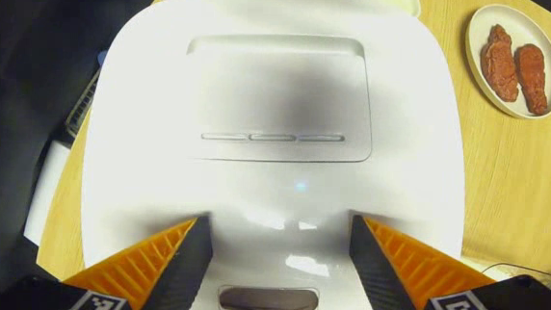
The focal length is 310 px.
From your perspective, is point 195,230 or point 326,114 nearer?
point 195,230

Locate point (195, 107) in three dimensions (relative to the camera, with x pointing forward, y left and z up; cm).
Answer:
(17.5, 4.8, 3.1)

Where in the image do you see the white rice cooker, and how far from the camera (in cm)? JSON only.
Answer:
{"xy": [279, 112], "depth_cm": 17.5}

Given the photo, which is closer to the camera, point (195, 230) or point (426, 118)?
point (195, 230)

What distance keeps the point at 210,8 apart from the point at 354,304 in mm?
233

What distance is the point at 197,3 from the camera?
0.603 feet

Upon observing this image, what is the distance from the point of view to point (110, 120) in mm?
173

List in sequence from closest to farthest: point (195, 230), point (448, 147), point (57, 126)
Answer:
point (195, 230), point (448, 147), point (57, 126)

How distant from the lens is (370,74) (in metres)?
0.18

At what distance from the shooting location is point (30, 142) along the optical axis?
657mm

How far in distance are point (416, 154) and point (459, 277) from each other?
0.313 feet

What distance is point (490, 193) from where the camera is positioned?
0.34 meters

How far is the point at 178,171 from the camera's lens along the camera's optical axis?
17.0 cm

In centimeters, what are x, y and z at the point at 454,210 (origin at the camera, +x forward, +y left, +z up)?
(16.5, -10.8, -4.3)

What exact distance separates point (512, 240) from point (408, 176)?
32.0 cm

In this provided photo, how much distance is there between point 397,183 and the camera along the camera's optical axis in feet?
0.55

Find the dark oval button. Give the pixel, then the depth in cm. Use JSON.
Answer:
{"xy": [269, 299], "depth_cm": 16.2}

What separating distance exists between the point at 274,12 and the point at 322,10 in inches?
1.29

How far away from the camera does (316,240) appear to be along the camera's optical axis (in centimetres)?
16.5
